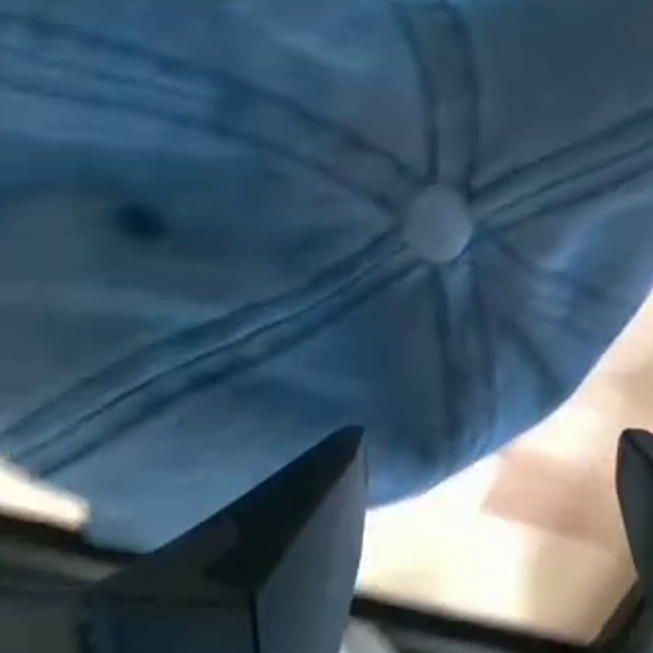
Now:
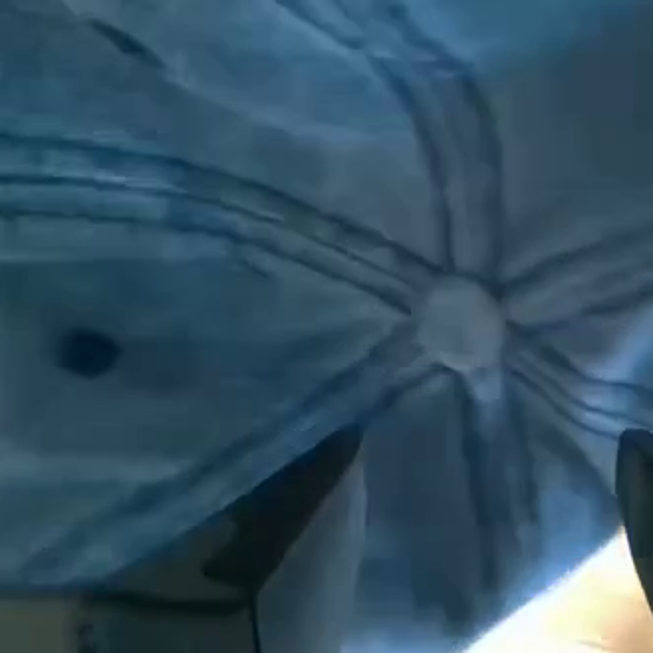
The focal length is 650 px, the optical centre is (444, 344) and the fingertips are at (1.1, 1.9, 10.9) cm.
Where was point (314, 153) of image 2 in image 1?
[332, 77]
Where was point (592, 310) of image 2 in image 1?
[540, 213]
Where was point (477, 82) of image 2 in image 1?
[464, 21]
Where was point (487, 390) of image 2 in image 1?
[456, 279]
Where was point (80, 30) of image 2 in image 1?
out of view
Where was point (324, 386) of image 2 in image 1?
[327, 269]
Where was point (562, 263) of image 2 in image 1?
[519, 174]
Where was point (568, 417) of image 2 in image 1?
[519, 302]
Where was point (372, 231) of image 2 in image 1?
[373, 145]
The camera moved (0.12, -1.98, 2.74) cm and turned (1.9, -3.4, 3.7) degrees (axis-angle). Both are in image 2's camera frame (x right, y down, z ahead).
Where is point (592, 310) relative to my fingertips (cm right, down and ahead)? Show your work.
In image 1: (540, 213)
Lens distortion: small
With the camera's turn undone = (540, 213) rotated by (-1.9, 3.4, -3.7) degrees = (571, 227)
Parallax in y = 227 - 310 = -83 px
Pixels from centre = 227 - 344 = -117 px
Depth = (focal length × move down - pixels from centre × move ahead) / parallax = (650 × (-1.98) - (-117) × 2.74) / (-83) = (-1287 - (-320.58)) / (-83) = -966.42 / (-83) = 11.6 cm
Right of the camera = (x - centre x) × depth / focal length = (592 - 444) × 11.6 / 650 = 2.6 cm
Down from the camera = (y - centre y) × depth / focal length = (310 - 344) × 11.6 / 650 = -0.6 cm
Offset = (right, down, depth) - fingertips = (2.6, -0.6, 11.6) - (1.1, 1.9, 10.9) = (1.5, -2.5, 0.7) cm
Between the fingers? no
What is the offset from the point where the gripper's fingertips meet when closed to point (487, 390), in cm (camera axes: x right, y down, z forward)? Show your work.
In image 1: (456, 279)
Lens distortion: small
With the camera's turn undone = (456, 279) rotated by (-1.9, 3.4, -3.7) degrees = (491, 299)
Parallax in y = 299 - 390 = -91 px
Pixels from centre = 299 - 344 = -45 px
Depth = (focal length × move down - pixels from centre × move ahead) / parallax = (650 × (-1.98) - (-45) × 2.74) / (-91) = (-1287 - (-123.3)) / (-91) = -1163.7 / (-91) = 12.8 cm
Right of the camera = (x - centre x) × depth / focal length = (487 - 444) × 12.8 / 650 = 0.8 cm
Down from the camera = (y - centre y) × depth / focal length = (390 - 344) × 12.8 / 650 = 0.9 cm
Offset = (right, down, depth) - fingertips = (0.8, 0.9, 12.8) - (1.1, 1.9, 10.9) = (-0.3, -1.0, 1.9) cm
Between the fingers? no
